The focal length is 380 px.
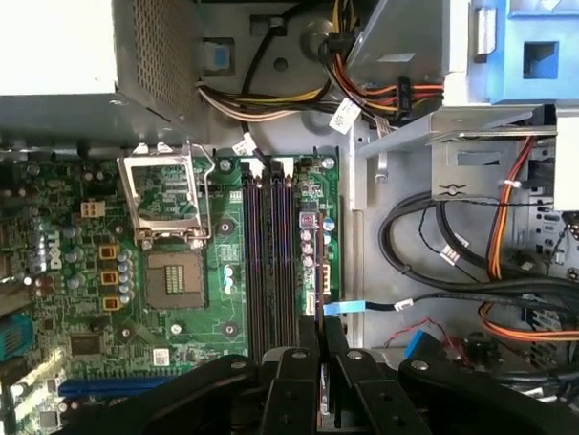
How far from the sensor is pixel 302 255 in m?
0.263

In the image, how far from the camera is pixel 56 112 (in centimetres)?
14.8

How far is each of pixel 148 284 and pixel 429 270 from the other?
0.684ft

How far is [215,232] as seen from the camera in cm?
26.7

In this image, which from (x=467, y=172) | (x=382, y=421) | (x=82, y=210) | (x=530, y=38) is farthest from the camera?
(x=82, y=210)

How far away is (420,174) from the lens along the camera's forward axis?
0.280 m

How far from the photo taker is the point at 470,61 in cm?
12.1

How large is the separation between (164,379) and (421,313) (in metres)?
0.199

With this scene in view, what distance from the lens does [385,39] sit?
0.590 feet

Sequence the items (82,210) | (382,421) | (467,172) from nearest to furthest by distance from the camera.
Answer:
(382,421) < (467,172) < (82,210)

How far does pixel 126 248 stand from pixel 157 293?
0.038m

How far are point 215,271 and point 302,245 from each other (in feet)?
0.215

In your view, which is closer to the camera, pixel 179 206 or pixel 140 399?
pixel 140 399

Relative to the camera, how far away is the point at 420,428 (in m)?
0.075

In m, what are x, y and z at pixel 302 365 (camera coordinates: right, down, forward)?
(0.004, 0.044, 0.111)

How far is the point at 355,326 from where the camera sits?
291 millimetres

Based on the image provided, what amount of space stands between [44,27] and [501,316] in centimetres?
32.6

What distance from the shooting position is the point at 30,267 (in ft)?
0.871

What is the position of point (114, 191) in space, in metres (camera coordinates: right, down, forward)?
(-0.121, -0.018, 0.262)

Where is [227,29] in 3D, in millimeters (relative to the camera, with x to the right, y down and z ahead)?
(-43, -132, 266)

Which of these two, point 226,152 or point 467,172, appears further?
point 226,152

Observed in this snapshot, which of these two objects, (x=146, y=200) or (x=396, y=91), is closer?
(x=396, y=91)

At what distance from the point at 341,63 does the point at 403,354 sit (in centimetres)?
20.7
